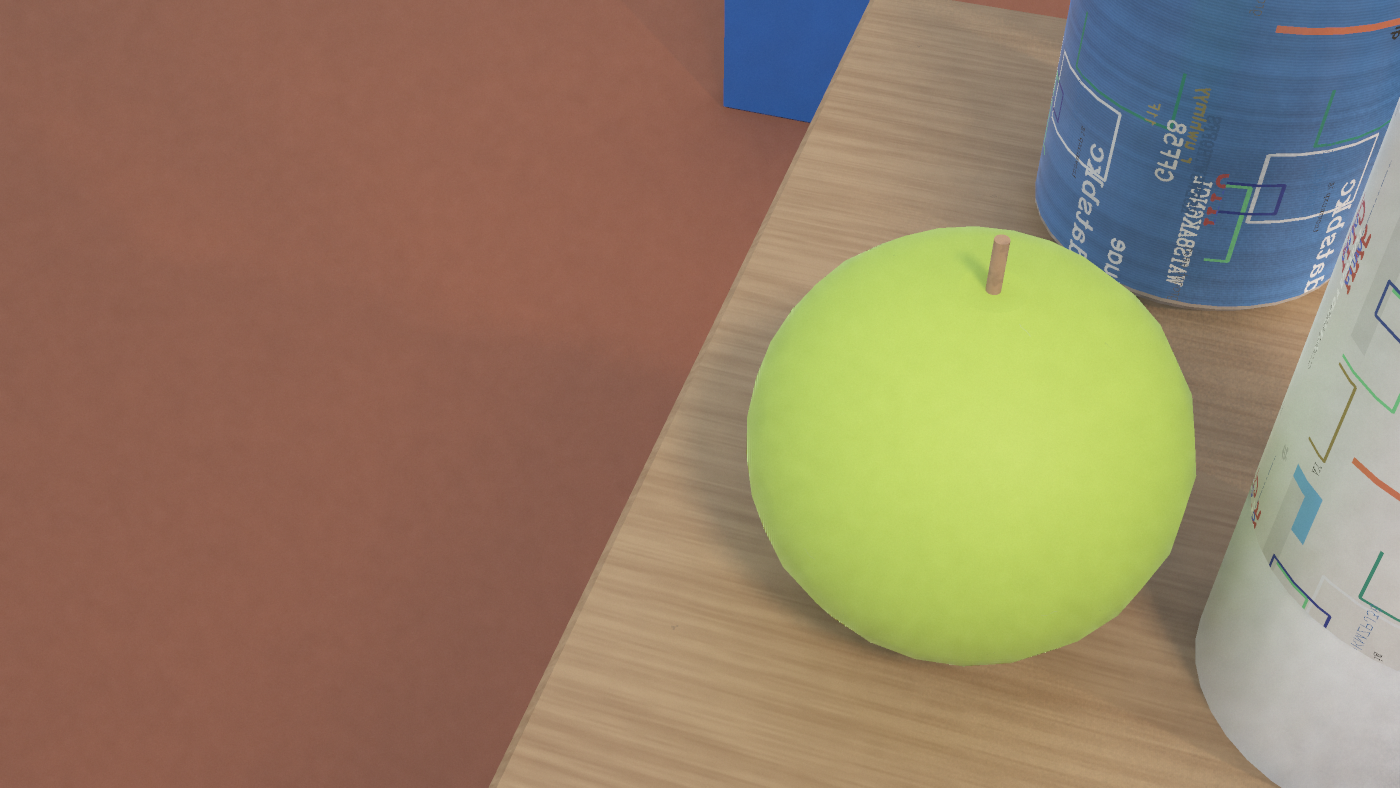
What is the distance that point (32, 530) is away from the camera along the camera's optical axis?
1.312 m

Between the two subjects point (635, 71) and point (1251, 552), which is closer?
point (1251, 552)

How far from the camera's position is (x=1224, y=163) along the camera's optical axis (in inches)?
12.17

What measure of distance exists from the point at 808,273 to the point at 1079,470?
0.134 metres

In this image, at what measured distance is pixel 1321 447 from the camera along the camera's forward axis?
0.218 m

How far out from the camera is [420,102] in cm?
178.2

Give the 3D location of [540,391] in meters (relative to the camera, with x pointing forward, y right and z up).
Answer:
(1.435, -0.152, 0.002)

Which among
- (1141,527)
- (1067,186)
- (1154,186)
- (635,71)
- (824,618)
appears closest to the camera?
(1141,527)

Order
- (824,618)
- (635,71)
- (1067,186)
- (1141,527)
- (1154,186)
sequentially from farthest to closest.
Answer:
1. (635,71)
2. (1067,186)
3. (1154,186)
4. (824,618)
5. (1141,527)

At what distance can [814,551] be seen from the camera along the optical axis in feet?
0.797

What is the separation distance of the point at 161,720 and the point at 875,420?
1.073 m

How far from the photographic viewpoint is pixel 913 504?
0.229 metres

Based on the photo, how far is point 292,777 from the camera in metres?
1.139

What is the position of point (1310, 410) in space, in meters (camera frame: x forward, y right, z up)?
(0.220, 0.089, -0.002)

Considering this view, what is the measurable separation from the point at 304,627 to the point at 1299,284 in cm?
103.6

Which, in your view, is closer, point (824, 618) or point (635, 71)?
point (824, 618)

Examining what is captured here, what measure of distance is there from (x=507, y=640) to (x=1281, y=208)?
0.984m

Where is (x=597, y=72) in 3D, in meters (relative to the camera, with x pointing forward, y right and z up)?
(1.828, -0.124, 0.390)

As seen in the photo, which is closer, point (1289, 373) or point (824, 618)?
point (824, 618)

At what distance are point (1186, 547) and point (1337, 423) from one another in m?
0.083

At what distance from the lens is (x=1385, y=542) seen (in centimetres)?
21.2

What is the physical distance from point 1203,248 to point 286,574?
1.074 metres

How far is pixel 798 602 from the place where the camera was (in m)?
0.283
